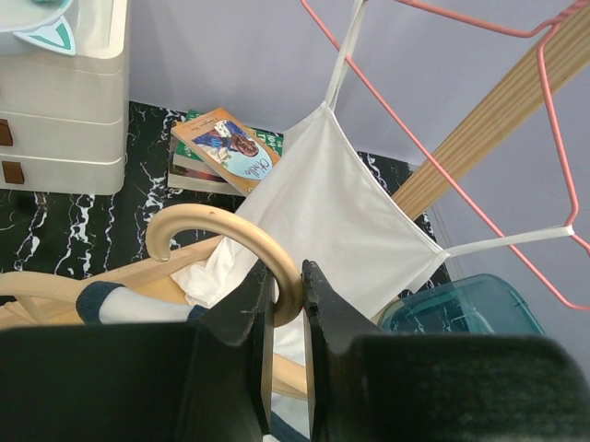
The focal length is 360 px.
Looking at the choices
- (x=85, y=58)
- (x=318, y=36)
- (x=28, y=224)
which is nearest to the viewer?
(x=85, y=58)

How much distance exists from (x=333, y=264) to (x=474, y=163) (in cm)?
21.0

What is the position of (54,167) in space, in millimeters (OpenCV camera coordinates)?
(-344, -82, 507)

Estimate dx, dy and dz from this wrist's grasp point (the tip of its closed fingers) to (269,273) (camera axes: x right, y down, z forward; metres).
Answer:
(-0.008, -0.002, -0.019)

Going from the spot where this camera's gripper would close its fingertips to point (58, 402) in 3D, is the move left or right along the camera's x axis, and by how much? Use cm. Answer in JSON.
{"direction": "left", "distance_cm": 1.8}

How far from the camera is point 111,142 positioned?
0.497 metres

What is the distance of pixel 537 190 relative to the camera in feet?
2.347

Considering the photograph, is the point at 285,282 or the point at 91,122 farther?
the point at 91,122

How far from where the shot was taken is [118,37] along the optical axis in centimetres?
41.4

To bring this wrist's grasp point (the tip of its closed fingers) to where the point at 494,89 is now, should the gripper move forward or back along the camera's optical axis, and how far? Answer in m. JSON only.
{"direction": "forward", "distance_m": 0.235}

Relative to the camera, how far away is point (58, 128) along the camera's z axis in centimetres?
45.7

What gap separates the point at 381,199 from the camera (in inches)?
14.95

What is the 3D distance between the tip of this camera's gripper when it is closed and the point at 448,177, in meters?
0.278

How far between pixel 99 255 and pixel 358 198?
385mm

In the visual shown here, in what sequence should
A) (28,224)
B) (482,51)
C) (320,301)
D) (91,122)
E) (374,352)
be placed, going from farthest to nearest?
(482,51) > (28,224) > (91,122) > (320,301) > (374,352)

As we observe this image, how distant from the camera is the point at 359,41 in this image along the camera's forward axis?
0.670m

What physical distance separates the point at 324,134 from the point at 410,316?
42.5 centimetres

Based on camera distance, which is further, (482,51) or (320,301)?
(482,51)

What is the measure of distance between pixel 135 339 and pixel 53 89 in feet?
1.609

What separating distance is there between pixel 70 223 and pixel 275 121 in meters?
0.457

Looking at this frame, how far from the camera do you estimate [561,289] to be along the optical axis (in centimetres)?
65.5

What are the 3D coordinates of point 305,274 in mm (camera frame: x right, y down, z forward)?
(3, 18, 129)

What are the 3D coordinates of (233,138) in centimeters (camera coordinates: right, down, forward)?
(-11.8, -16.2, 67.7)

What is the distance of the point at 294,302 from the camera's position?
126mm

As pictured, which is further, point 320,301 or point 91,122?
point 91,122

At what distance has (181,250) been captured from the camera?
0.518 meters

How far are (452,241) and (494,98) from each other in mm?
563
